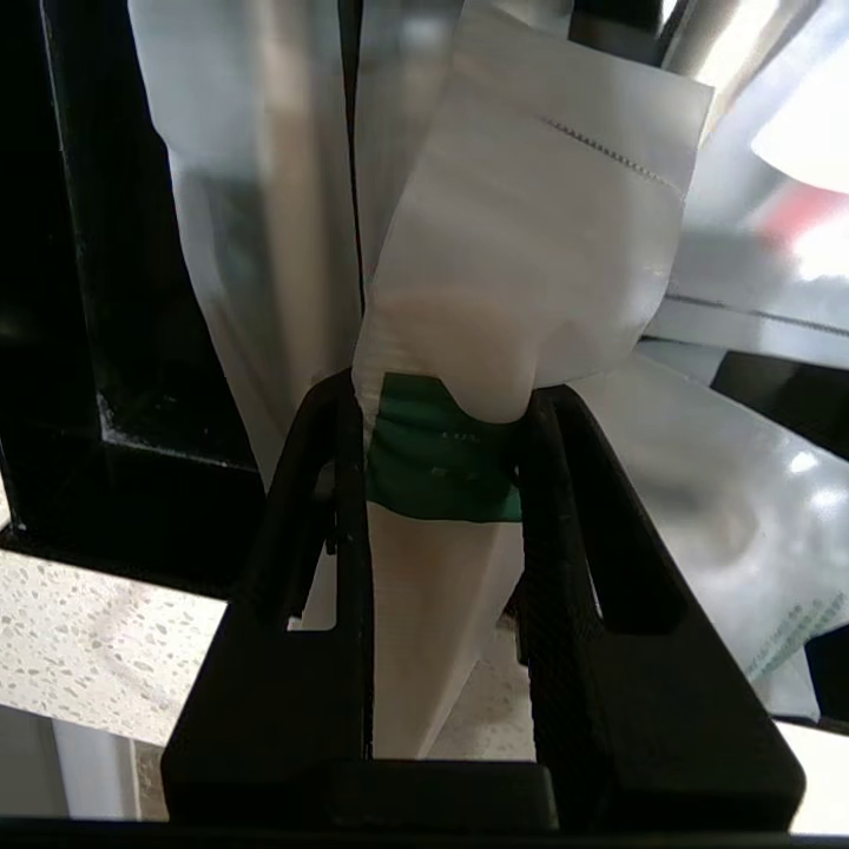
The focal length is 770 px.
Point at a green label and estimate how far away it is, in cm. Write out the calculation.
Pixel: (438, 479)
Edge pixels: (441, 519), (451, 396)
Span in pixels = √((451 − 441)² + (519 − 396)²) = 123 px
Physical span ≈ 2.2 cm
Distance from the camera = focal length × physical span ÷ span in pixels = 770 × 2.2 ÷ 123 = 13.8 cm
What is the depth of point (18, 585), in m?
0.265
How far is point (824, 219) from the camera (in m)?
0.132
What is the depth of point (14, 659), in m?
0.287
